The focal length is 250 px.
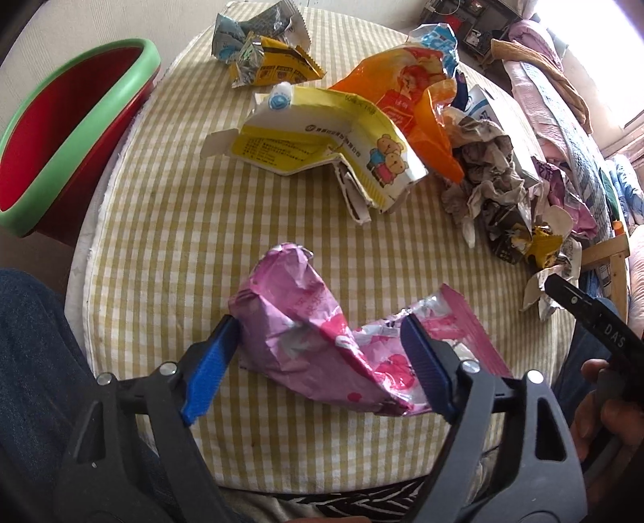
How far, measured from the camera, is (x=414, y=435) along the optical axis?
123mm

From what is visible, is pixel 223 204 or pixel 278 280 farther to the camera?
pixel 223 204

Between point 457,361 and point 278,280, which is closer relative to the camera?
point 457,361

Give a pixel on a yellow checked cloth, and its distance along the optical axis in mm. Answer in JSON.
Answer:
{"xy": [181, 241], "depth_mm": 127}

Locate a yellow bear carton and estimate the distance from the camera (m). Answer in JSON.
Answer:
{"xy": [322, 149], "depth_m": 0.141}

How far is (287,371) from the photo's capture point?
0.093 meters

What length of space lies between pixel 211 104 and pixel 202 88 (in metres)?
0.028

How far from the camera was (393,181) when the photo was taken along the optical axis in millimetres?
124

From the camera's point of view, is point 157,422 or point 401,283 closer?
point 157,422

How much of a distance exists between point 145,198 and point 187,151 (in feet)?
0.139

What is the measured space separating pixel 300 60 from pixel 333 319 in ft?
0.608

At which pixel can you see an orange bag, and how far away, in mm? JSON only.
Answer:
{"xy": [411, 101], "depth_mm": 135}

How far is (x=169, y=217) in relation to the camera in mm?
128

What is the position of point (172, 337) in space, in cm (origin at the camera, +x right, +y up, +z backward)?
(-8.1, -4.7, -11.2)

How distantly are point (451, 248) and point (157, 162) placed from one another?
21.9 cm

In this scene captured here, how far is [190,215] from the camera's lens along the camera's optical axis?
132 millimetres

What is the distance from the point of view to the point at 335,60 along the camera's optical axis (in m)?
0.200

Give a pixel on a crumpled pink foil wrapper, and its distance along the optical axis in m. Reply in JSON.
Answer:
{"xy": [318, 334], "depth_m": 0.088}

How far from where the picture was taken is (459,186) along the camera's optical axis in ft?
0.522

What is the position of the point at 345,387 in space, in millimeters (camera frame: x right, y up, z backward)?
(10, -54, -87)

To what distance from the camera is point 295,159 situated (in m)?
0.143
